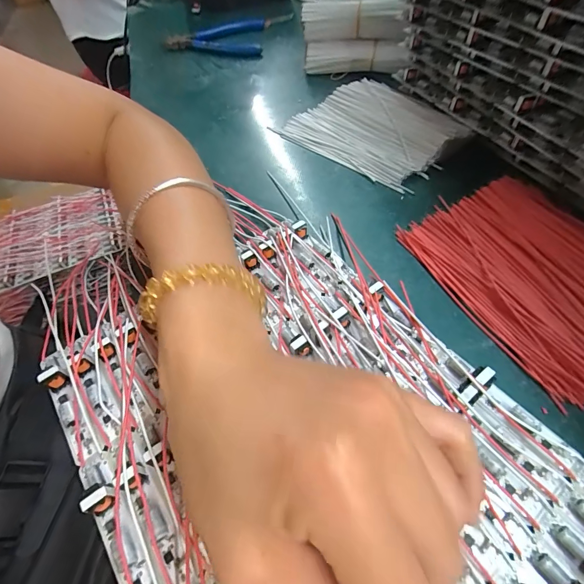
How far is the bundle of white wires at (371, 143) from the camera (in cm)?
32.4
